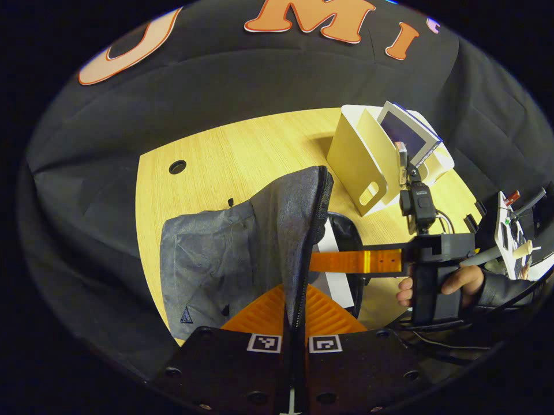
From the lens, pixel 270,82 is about 46cm away.
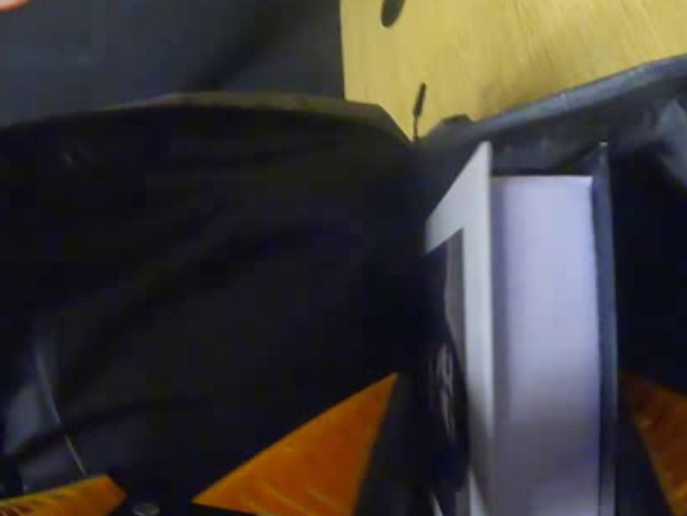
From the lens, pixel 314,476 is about 10cm away.
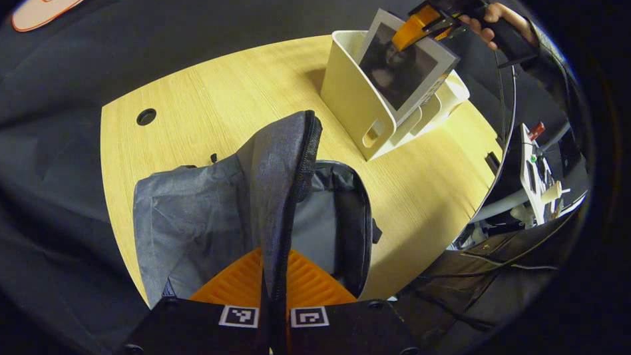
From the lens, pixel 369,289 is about 34cm away.
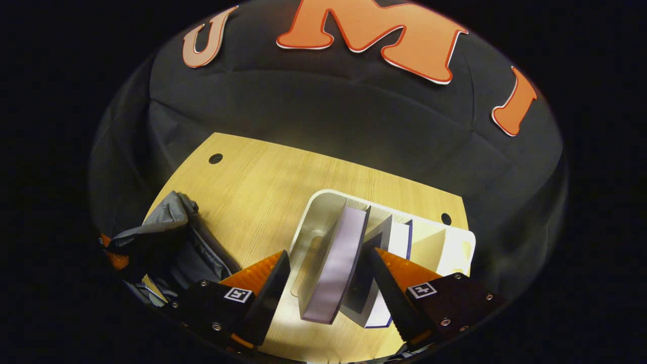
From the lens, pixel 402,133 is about 36cm away.
